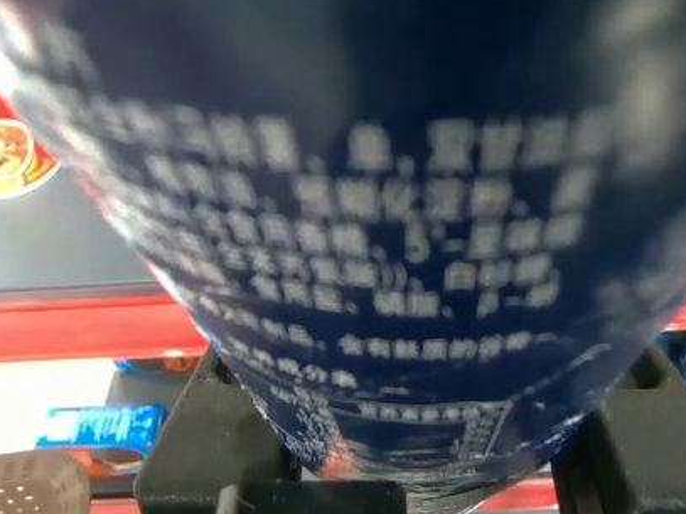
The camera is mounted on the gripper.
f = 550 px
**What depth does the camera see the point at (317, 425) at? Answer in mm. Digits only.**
65

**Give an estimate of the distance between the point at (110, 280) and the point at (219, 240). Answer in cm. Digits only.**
30.9

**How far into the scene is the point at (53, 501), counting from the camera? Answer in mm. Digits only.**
315

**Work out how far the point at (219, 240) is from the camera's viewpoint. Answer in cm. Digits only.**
4.2

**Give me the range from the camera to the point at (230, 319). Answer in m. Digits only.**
0.052

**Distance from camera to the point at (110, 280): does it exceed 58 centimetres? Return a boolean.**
false

